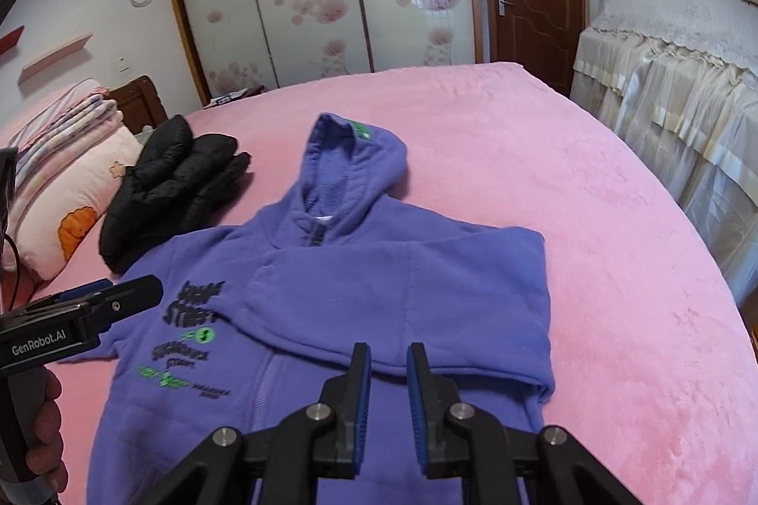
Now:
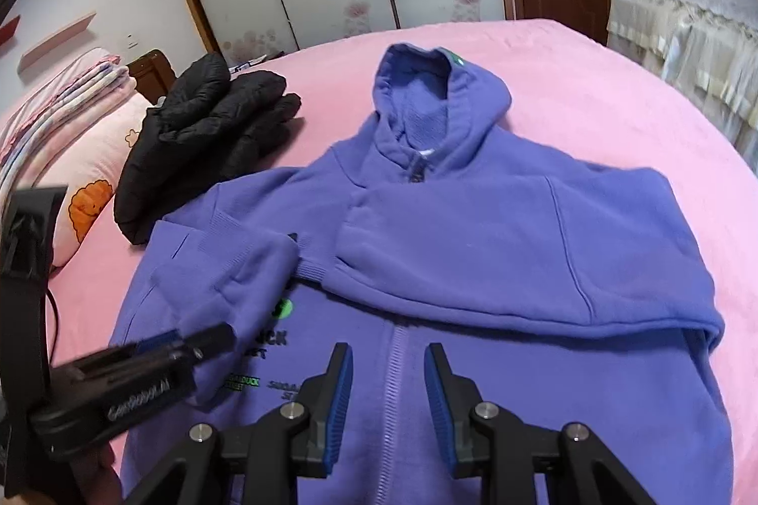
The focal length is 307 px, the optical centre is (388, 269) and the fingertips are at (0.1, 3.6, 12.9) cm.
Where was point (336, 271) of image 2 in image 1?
[239, 312]
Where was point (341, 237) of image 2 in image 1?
[247, 289]
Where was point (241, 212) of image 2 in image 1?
[191, 261]
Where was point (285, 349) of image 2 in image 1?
[206, 364]
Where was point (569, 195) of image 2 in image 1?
[424, 258]
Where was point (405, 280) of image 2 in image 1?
[279, 323]
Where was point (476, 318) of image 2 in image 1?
[316, 353]
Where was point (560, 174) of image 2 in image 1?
[426, 237]
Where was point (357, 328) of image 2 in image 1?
[249, 354]
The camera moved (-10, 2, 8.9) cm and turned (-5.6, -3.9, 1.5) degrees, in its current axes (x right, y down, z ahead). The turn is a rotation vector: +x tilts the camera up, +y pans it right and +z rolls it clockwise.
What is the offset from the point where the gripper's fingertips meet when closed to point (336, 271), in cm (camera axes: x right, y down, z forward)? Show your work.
In image 1: (239, 312)
Lens distortion: too large to triangulate
Depth ≈ 23.3 cm
Right of the camera = (x - centre x) * depth / focal length = (336 - 388) * 23.3 / 307 = -3.9 cm
Down from the camera = (y - centre y) * depth / focal length = (271 - 269) * 23.3 / 307 = 0.2 cm
From the fingertips = (right, down, depth) - fingertips = (-3.9, 0.2, 23.3) - (0.1, 3.6, 12.9) = (-4.0, -3.4, 10.4) cm
Is that point where the fingertips would close? no
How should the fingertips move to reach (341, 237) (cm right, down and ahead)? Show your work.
In image 1: (247, 289)
Lens distortion: too large to triangulate
Depth ≈ 24.7 cm
Right of the camera = (x - centre x) * depth / focal length = (341 - 388) * 24.7 / 307 = -3.8 cm
Down from the camera = (y - centre y) * depth / focal length = (237 - 269) * 24.7 / 307 = -2.6 cm
From the fingertips = (right, down, depth) - fingertips = (-3.8, -2.6, 24.7) - (0.1, 3.6, 12.9) = (-3.9, -6.2, 11.8) cm
Is that point where the fingertips would close? no
